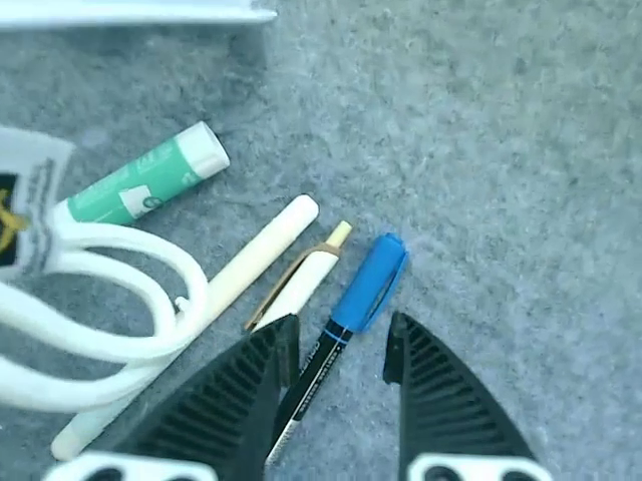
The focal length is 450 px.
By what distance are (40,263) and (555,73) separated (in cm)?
19.1

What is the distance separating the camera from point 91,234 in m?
0.101

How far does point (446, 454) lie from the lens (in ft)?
0.258

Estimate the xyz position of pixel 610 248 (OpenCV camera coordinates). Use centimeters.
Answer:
(11.0, 0.3, 18.0)

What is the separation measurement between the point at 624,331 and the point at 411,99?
0.125 meters

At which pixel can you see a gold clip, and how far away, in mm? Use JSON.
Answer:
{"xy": [285, 282], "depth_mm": 179}

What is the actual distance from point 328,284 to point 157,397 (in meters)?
0.082

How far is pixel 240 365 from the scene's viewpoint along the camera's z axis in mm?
106

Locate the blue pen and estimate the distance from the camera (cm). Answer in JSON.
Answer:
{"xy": [365, 285], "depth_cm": 17.2}

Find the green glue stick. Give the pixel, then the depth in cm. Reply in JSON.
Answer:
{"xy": [140, 184], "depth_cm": 16.8}

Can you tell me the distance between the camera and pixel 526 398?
0.177 metres

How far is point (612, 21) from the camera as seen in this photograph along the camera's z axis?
0.186 m

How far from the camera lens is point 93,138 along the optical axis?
7.41 inches

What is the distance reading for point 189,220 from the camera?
0.607 feet

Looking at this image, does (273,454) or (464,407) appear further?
(273,454)

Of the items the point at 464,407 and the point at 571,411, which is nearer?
the point at 464,407

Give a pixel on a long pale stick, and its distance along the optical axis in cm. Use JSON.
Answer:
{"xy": [247, 265], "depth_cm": 17.5}

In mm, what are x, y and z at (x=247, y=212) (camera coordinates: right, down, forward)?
(-35, -12, 185)

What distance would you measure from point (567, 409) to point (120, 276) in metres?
0.168

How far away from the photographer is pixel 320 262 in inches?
6.87
